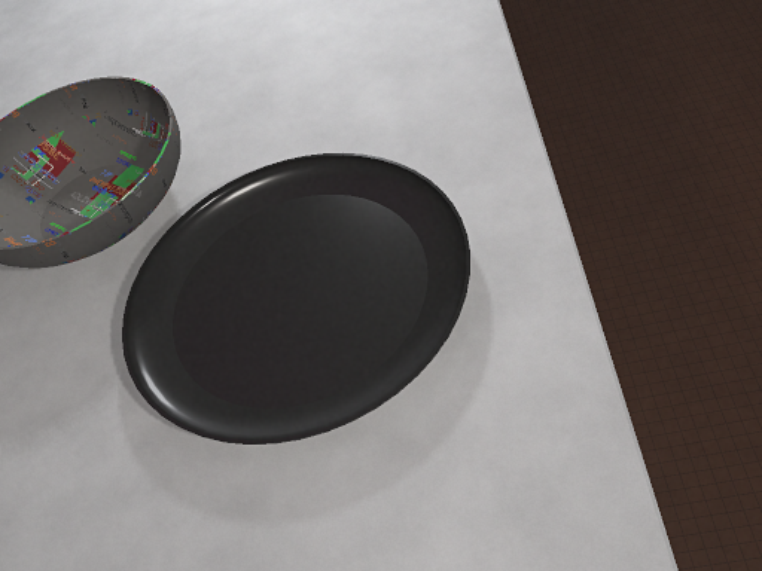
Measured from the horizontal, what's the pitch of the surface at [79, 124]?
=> 51 degrees.
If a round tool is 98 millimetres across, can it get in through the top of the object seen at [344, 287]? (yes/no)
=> Yes.
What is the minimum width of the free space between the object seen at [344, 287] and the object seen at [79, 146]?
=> 16 millimetres.
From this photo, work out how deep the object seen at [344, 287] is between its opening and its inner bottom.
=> 12 millimetres.
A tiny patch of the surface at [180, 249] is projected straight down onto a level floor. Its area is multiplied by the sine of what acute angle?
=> 70 degrees.
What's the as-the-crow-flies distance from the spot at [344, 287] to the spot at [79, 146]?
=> 269 millimetres.
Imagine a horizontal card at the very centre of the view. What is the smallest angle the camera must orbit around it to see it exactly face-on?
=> 40 degrees.
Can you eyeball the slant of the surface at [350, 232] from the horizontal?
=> 0 degrees.
